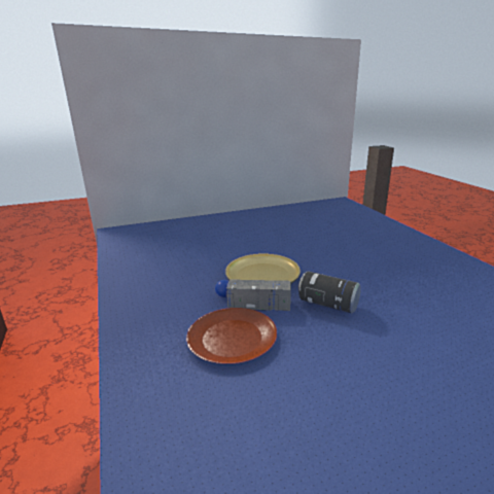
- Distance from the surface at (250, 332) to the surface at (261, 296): 0.09 metres
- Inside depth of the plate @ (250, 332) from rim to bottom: 0.01 metres
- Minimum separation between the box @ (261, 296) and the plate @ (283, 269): 0.02 metres
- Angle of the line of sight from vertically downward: 66°
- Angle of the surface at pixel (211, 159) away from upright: 0°
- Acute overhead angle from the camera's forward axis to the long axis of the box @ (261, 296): 84°
